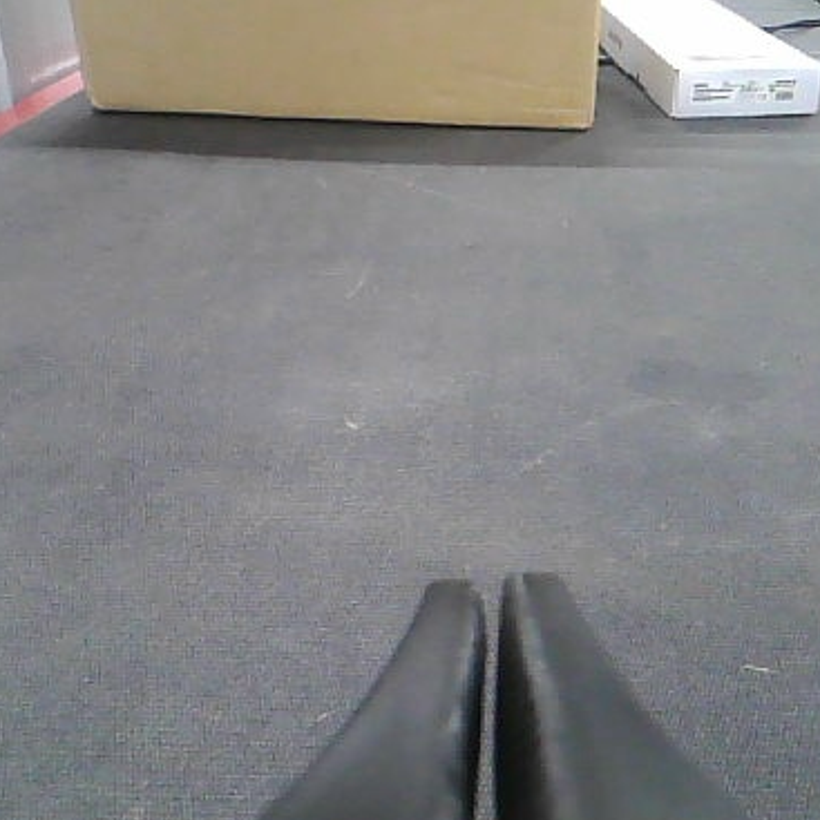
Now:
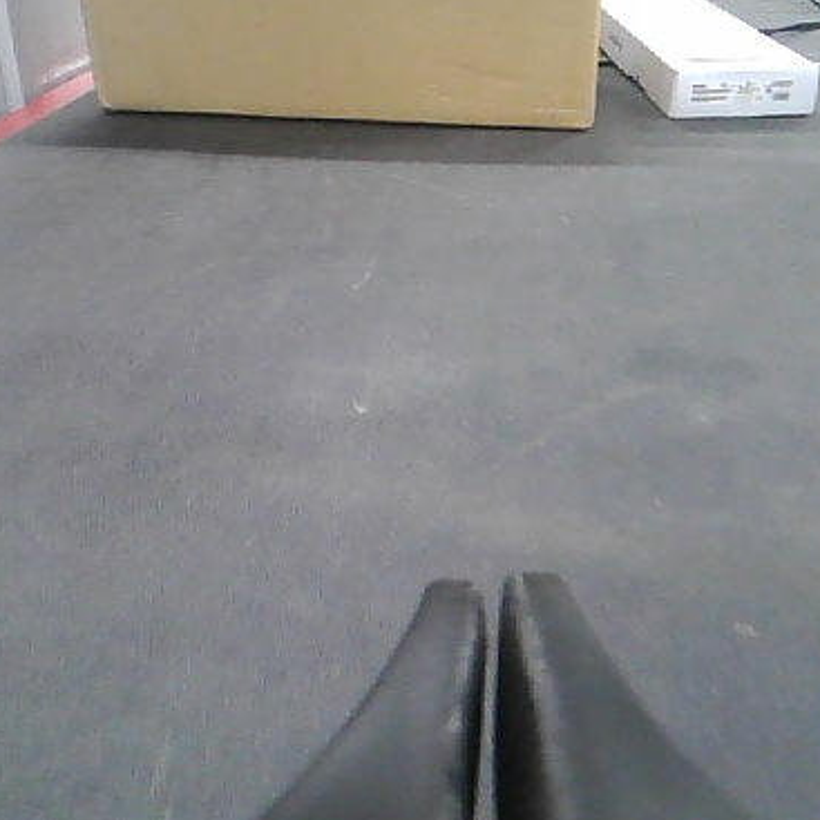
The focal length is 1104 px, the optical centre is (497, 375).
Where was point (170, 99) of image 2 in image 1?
[161, 99]
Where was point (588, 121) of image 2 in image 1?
[588, 121]
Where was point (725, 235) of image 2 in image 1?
[729, 240]
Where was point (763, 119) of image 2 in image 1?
[766, 119]
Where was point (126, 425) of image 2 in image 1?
[108, 444]
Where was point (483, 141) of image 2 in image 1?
[481, 142]
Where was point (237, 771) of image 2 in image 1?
out of view
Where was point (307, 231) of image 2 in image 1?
[299, 236]
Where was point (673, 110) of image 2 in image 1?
[675, 110]
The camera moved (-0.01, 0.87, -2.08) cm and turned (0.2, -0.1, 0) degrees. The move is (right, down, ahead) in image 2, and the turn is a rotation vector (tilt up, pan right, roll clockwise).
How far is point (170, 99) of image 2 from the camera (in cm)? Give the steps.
In image 1: (161, 99)
Lens distortion: small
Without the rotation = (161, 99) rotated by (-0.2, 0.1, 0) degrees = (163, 103)
Disparity in x = 163 − 170 = -7 px, too small to triangulate
Depth by eye ≈ 103.1 cm
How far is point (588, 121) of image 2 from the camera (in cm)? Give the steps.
In image 1: (588, 121)
Lens distortion: small
Without the rotation = (588, 121) rotated by (-0.2, 0.1, 0) degrees = (590, 125)
Disparity in y = 125 − 121 = 4 px, too small to triangulate
Depth by eye ≈ 100.9 cm
